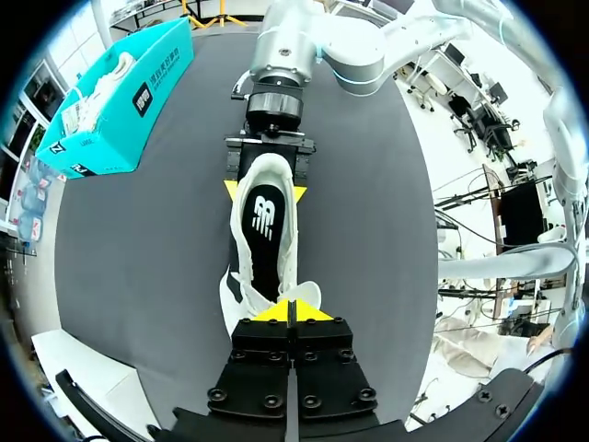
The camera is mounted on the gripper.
Which of the two, the surface at column 348, row 129 or the surface at column 412, row 79, is further from the camera?
The surface at column 412, row 79.

Which is farther out, the surface at column 330, row 239 or the surface at column 457, row 189?
The surface at column 457, row 189.

Say which is more distant from the camera: the surface at column 322, row 126 or the surface at column 439, row 117.
The surface at column 439, row 117.

What's the length of the vector from the surface at column 330, row 239 to the surface at column 412, row 79?
302.5 centimetres.

